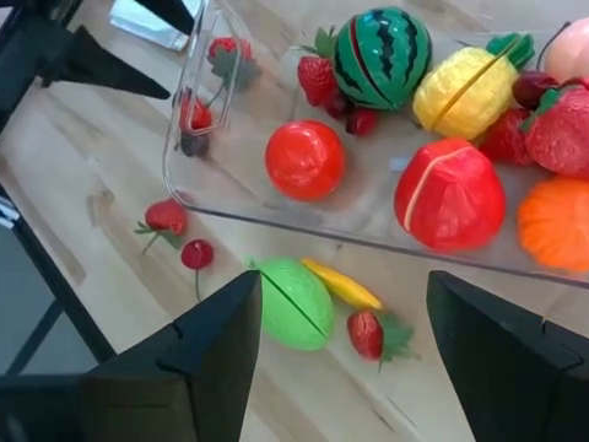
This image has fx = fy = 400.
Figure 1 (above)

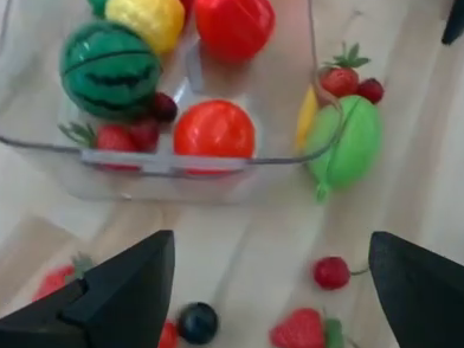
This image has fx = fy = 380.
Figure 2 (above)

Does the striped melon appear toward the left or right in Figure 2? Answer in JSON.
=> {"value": "left"}
